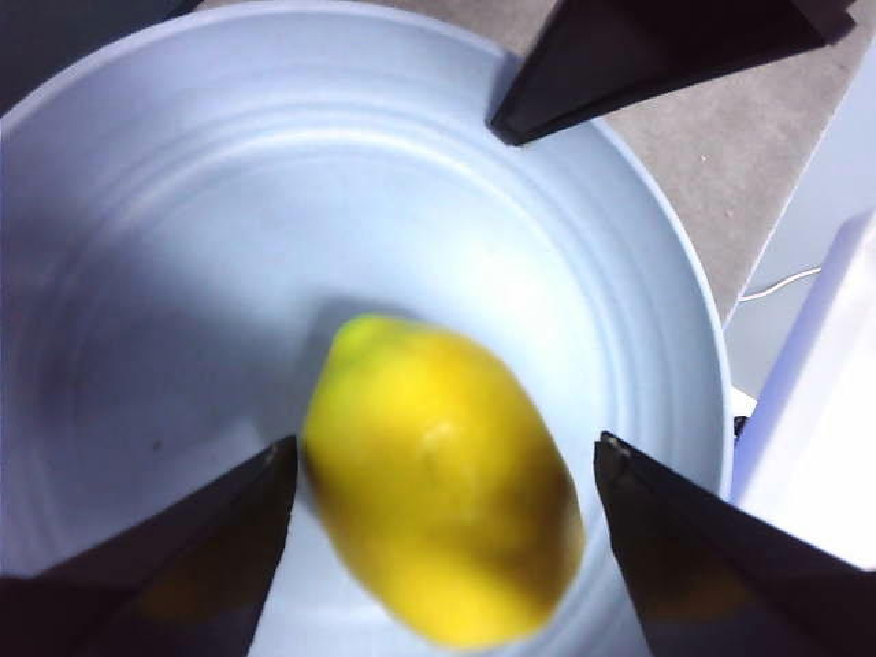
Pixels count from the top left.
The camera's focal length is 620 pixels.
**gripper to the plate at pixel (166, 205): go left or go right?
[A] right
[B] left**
B

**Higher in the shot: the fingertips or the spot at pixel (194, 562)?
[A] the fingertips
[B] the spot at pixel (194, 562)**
A

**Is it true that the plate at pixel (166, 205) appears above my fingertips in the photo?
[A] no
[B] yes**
B

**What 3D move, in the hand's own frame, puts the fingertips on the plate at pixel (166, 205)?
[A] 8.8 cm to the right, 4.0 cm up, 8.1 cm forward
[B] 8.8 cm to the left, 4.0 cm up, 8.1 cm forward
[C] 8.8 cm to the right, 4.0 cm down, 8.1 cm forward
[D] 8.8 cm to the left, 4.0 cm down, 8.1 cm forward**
B

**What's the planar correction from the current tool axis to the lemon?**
0.2 cm to the left, 0.4 cm down.

